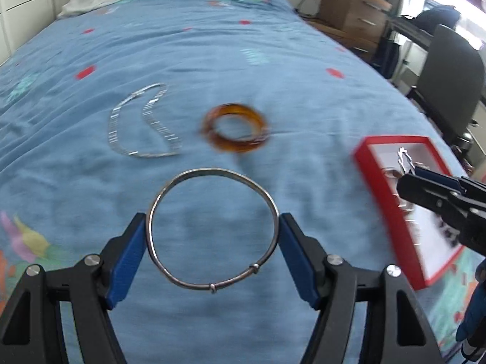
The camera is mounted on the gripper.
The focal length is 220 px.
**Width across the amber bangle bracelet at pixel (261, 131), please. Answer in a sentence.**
The span of the amber bangle bracelet at pixel (261, 131) from edge to edge is 82 millimetres.

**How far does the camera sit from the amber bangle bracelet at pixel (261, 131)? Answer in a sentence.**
Along the camera's viewing axis, the amber bangle bracelet at pixel (261, 131) is 265 millimetres out.

